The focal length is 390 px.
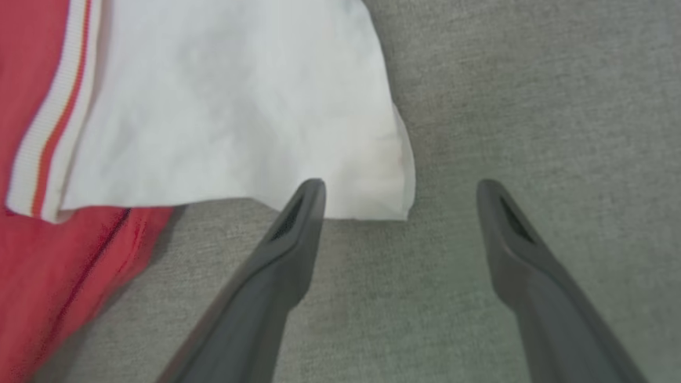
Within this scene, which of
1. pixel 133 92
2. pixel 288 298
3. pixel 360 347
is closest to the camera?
pixel 288 298

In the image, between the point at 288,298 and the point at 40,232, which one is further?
the point at 40,232

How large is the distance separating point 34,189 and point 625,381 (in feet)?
0.509

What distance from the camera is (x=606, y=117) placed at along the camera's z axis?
12.5cm

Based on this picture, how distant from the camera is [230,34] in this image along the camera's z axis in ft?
0.380

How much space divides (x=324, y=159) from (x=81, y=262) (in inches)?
3.29

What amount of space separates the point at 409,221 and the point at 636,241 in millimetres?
83

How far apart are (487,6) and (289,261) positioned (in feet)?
0.371

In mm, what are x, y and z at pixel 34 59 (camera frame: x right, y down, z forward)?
(-92, -40, 122)

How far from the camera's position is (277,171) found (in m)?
0.124

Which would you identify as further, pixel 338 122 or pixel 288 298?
pixel 338 122

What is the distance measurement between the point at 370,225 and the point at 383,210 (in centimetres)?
1.3

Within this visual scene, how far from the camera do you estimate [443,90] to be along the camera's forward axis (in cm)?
13.1

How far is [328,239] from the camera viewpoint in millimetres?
139

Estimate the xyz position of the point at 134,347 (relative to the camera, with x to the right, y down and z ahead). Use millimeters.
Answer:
(-74, 56, 150)

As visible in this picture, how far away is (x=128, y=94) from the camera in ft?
0.384

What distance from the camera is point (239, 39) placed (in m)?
0.116

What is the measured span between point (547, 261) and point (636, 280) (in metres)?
0.080

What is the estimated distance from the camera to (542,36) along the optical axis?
126 mm

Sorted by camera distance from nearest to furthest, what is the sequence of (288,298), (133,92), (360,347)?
(288,298) → (133,92) → (360,347)

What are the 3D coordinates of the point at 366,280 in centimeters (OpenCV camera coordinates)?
(0.9, 3.1, 13.8)

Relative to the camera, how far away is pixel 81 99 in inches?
4.76
